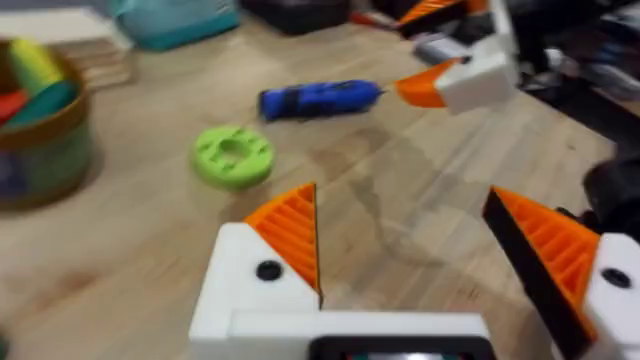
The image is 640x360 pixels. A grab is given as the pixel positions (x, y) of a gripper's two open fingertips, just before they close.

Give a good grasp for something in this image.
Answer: [[231, 157], [234, 199]]

